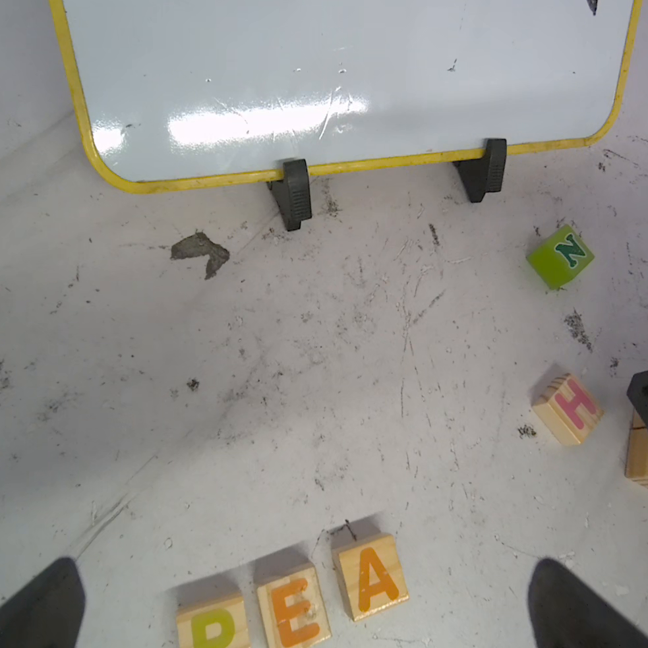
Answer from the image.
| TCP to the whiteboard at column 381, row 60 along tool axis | 0.230 meters |
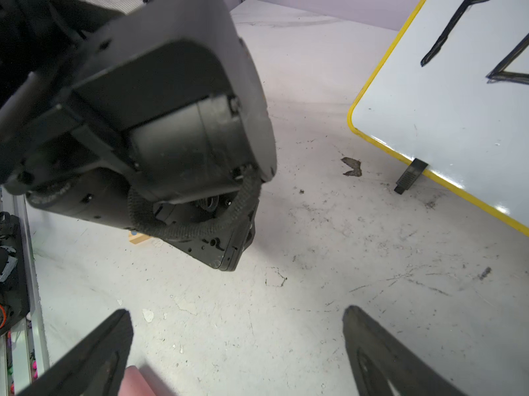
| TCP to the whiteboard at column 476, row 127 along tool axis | 0.160 meters |
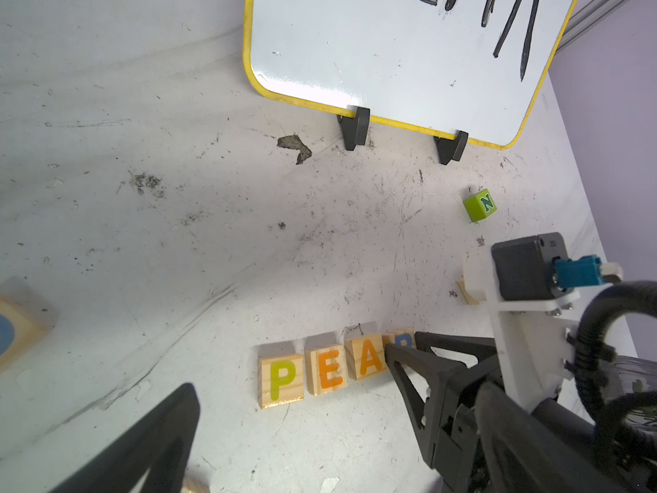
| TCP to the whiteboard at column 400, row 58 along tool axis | 0.247 meters |
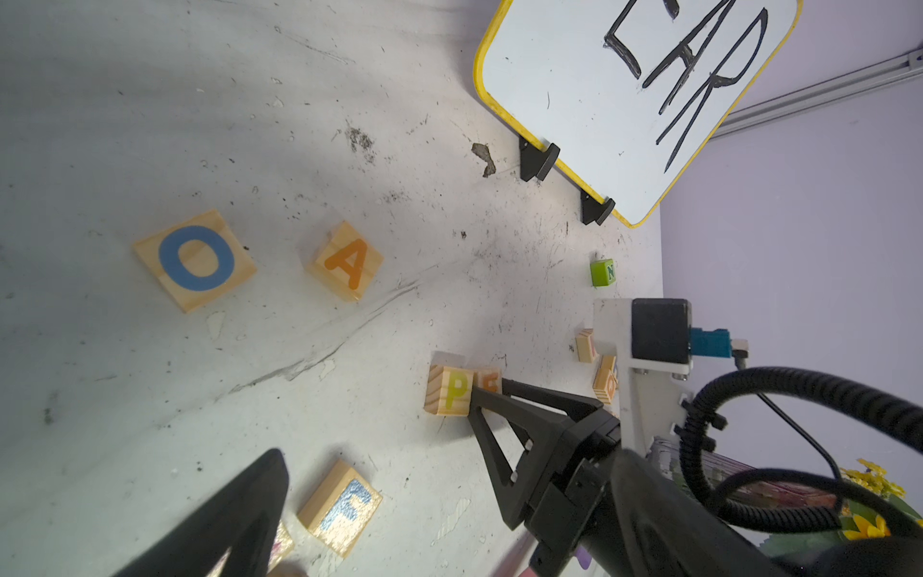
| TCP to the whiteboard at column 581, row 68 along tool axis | 0.269 meters |
